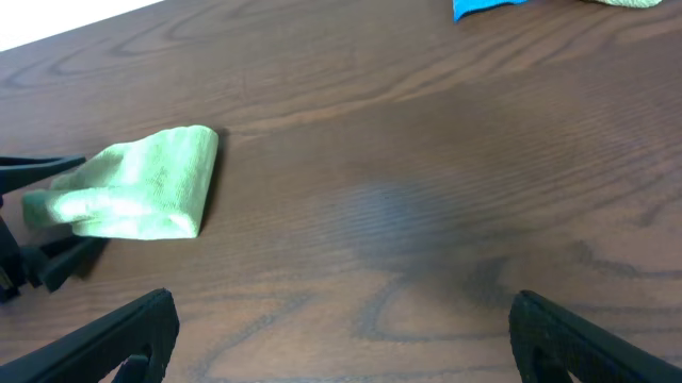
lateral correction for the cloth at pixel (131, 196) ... Left
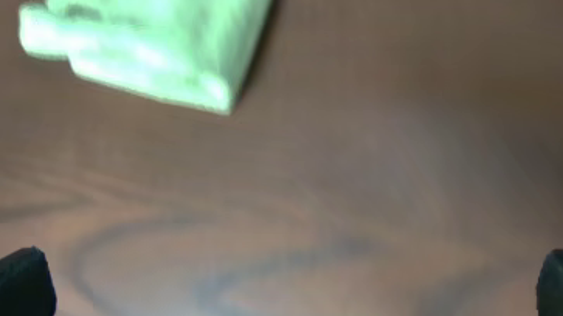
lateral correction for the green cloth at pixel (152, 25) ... Left
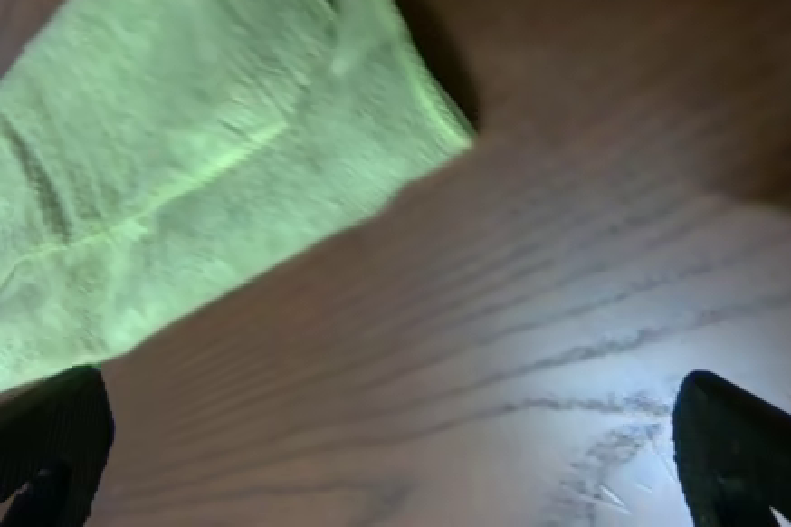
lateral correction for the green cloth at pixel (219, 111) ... Left
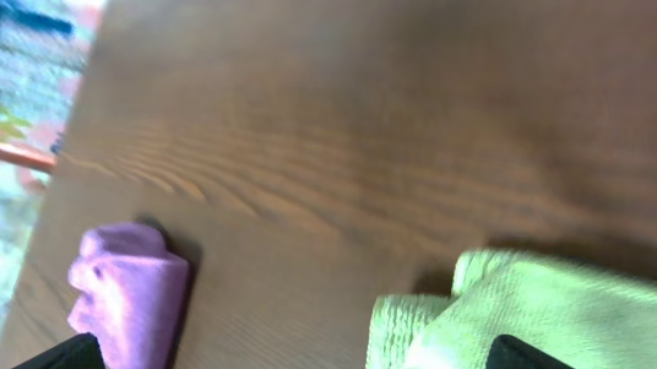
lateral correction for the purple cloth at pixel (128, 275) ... Left
